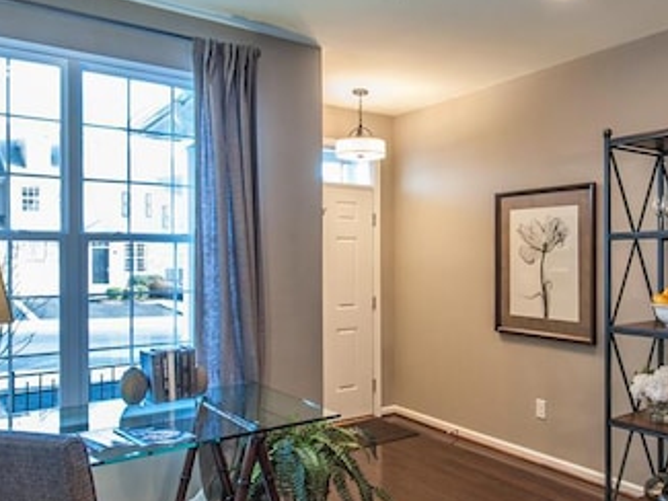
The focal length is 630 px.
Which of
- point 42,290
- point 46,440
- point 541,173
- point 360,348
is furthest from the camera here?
point 360,348

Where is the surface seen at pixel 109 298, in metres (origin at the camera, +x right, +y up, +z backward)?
(-1.09, -0.24, -3.40)

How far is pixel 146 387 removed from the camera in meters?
3.04

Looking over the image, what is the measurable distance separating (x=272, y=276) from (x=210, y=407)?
2.89ft

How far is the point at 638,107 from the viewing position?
339 centimetres

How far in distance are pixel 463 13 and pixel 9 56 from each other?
84.8 inches

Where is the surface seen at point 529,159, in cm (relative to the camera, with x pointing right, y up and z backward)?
(136, 63, -416)

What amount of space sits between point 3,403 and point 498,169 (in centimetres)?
321

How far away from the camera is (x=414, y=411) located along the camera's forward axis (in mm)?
5315

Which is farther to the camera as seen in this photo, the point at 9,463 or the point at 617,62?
the point at 617,62

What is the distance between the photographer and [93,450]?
2.47 metres

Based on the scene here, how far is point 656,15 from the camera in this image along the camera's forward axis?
3015mm

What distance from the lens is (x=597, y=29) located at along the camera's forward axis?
10.7 ft

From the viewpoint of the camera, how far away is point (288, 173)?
12.1ft

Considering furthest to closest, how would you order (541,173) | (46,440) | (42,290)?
(541,173) → (42,290) → (46,440)

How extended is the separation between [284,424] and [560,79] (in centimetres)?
277

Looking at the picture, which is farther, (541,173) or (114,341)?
(541,173)

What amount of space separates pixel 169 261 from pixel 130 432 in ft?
3.64

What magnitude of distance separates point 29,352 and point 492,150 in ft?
10.1

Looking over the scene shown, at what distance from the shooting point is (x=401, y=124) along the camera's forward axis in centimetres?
547

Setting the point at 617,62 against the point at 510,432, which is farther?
the point at 510,432

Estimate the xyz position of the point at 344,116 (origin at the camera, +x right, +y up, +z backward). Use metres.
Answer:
(0.12, 1.13, -5.29)

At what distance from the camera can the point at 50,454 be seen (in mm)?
1771
